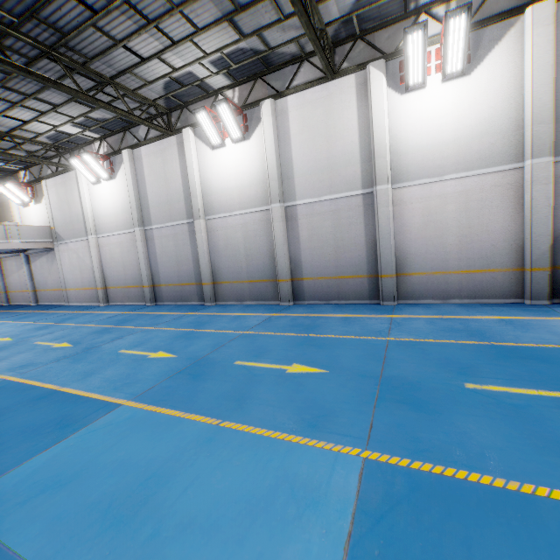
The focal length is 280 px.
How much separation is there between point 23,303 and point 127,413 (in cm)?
2384

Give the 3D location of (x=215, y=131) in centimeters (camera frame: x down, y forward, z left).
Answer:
(-608, 1148, 264)

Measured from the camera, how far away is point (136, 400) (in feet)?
16.1

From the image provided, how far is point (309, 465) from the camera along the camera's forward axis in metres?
3.08

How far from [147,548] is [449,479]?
2811 millimetres

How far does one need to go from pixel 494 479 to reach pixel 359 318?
603 cm

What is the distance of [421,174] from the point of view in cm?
912

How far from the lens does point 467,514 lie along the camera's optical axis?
2385 mm

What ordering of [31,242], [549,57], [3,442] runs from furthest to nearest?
[31,242] > [549,57] > [3,442]

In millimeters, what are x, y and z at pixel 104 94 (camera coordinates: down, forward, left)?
(-7398, 11141, 6980)

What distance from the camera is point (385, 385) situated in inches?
180

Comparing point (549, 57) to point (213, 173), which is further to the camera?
point (213, 173)

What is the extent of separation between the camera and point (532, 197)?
789 cm

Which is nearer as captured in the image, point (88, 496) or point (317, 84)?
point (88, 496)

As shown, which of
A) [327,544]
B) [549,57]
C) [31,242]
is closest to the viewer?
[327,544]

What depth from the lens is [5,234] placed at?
52.6 feet

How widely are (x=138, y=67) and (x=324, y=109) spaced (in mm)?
6750

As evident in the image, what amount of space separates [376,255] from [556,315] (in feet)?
16.3

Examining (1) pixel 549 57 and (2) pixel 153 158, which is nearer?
(1) pixel 549 57

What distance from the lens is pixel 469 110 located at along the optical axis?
27.5 ft

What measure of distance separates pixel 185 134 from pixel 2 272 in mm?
20359

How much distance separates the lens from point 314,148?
10.4 meters

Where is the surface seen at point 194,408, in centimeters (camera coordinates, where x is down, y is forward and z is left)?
(204, 446, 136)
